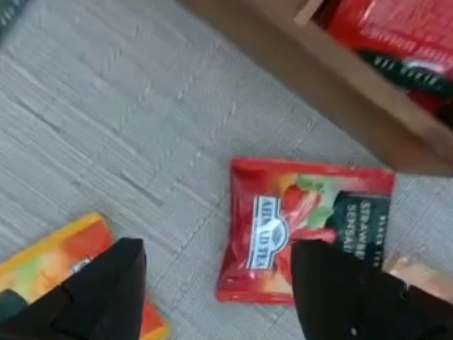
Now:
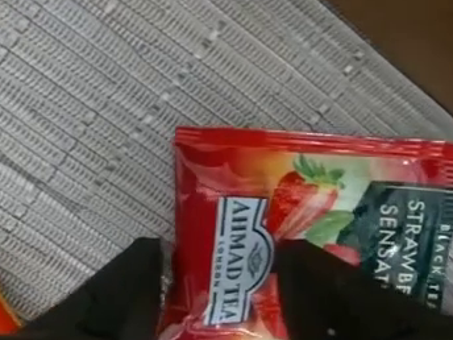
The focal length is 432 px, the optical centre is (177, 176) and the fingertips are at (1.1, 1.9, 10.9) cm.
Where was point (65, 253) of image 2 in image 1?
[152, 228]
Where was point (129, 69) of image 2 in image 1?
[189, 127]
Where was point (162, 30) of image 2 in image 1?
[206, 108]
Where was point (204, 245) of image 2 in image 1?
[247, 222]
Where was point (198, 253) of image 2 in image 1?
[243, 227]
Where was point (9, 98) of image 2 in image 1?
[126, 143]
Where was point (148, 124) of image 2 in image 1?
[199, 156]
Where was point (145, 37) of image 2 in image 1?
[197, 111]
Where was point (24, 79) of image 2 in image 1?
[134, 133]
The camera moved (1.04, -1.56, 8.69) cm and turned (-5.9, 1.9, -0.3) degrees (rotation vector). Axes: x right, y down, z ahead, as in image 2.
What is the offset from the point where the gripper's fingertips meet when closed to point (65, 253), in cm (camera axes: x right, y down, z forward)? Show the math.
Match in image 1: (152, 228)
Lens distortion: small
Without the rotation = (152, 228) rotated by (5.9, -1.9, 0.3) degrees = (138, 183)
Disparity in x = 138 - 65 = 73 px
Pixels from centre = 138 - 177 = -39 px
Depth = (focal length * move right - pixels from centre * move ahead) / disparity = (432 * 1.04 - (-39) * 8.69) / 73 = (449.28 - (-338.91)) / 73 = 788.19 / 73 = 10.8 cm
Right of the camera = (x - centre x) * depth / focal length = (65 - 177) * 10.8 / 432 = -2.8 cm
Down from the camera = (y - centre y) * depth / focal length = (253 - 176) * 10.8 / 432 = 1.9 cm
From the fingertips = (right, down, depth) - fingertips = (-2.8, 1.9, 10.8) - (1.1, 1.9, 10.9) = (-3.9, 0.0, -0.1) cm
Is that point where the fingertips would close? maybe
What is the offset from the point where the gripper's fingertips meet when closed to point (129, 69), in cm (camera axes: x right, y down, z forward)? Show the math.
Match in image 1: (189, 127)
Lens distortion: small
Without the rotation = (189, 127) rotated by (5.9, -1.9, 0.3) degrees = (175, 81)
Disparity in x = 175 - 129 = 46 px
Pixels from centre = 175 - 177 = -2 px
Depth = (focal length * move right - pixels from centre * move ahead) / disparity = (432 * 1.04 - (-2) * 8.69) / 46 = (449.28 - (-17.38)) / 46 = 466.66 / 46 = 10.1 cm
Right of the camera = (x - centre x) * depth / focal length = (129 - 177) * 10.1 / 432 = -1.1 cm
Down from the camera = (y - centre y) * depth / focal length = (69 - 176) * 10.1 / 432 = -2.5 cm
From the fingertips = (right, down, depth) - fingertips = (-1.1, -2.5, 10.1) - (1.1, 1.9, 10.9) = (-2.2, -4.4, -0.8) cm
Is that point where the fingertips would close? no
